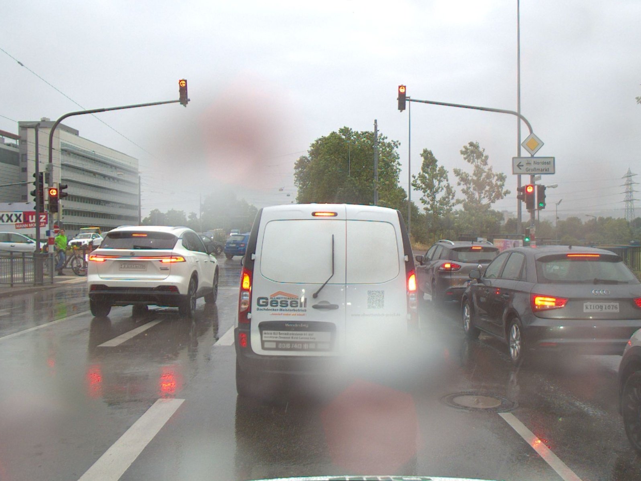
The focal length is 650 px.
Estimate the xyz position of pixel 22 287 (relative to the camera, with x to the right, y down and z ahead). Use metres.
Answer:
(-8.19, 1.22, 18.14)

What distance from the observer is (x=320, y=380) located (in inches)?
226

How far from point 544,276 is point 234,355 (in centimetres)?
382

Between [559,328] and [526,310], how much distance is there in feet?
1.46

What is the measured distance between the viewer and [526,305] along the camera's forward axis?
24.4 feet

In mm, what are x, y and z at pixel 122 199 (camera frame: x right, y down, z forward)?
(-3421, -687, 11322)

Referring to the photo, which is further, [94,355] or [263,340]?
[94,355]

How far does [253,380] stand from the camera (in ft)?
18.6

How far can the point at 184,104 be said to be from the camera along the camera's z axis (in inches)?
897

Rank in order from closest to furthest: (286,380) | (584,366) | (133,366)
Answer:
(286,380)
(584,366)
(133,366)

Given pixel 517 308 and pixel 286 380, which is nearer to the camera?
pixel 286 380

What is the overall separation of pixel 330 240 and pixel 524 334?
10.4 ft

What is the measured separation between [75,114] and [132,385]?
14.6 m

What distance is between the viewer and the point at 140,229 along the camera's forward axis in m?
11.7

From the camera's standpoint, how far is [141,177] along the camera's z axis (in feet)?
37.5

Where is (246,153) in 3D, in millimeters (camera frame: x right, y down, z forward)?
(-644, -726, 5670)

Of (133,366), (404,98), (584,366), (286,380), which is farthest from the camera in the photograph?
(404,98)

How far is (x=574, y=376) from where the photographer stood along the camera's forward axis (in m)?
7.12

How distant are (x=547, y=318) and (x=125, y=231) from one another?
753 centimetres

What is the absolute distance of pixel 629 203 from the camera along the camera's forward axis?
71.7 ft

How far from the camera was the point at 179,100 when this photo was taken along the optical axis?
75.3ft

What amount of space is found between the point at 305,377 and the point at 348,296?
2.55 ft

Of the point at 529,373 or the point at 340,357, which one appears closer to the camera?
the point at 340,357
